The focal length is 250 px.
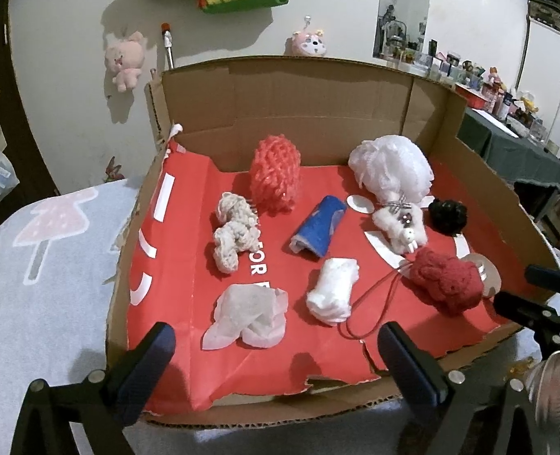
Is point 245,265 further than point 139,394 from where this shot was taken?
Yes

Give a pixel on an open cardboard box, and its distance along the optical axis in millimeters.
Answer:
(315,88), 238 millimeters

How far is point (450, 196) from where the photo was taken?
0.273 m

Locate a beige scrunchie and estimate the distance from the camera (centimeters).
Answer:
(234, 235), 18.4 centimeters

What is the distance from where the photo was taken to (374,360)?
140 mm

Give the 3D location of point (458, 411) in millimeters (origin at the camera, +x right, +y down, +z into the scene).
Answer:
(50, 49, 41)

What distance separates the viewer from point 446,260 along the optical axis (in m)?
0.169

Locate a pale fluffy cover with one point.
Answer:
[43,287]

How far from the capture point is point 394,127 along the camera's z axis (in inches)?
11.01

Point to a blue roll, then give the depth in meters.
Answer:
[319, 226], 0.205 meters

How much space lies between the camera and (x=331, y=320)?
15.6 cm

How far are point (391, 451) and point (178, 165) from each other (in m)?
0.305

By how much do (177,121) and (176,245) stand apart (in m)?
0.142

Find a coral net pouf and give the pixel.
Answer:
[275,178]

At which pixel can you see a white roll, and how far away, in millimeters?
[333,289], 162 millimeters

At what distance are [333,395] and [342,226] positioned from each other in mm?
154

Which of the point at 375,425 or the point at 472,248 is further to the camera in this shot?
the point at 472,248

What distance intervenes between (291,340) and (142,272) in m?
0.110

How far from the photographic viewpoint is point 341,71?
226 millimetres

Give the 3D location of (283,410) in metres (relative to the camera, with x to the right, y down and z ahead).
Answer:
(0.002, 0.094, 0.105)

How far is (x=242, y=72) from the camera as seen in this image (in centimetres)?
21.5

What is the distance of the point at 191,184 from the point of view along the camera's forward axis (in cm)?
23.1

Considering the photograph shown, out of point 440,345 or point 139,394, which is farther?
point 440,345
